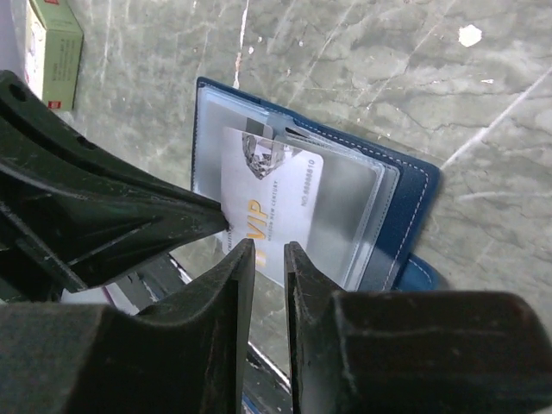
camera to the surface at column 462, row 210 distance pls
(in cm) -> 13.2
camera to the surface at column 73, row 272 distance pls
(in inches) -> 6.5
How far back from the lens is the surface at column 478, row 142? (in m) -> 0.122
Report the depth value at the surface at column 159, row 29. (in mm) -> 242
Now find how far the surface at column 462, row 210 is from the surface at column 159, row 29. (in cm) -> 23.2
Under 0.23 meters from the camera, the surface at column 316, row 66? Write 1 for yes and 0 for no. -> 1
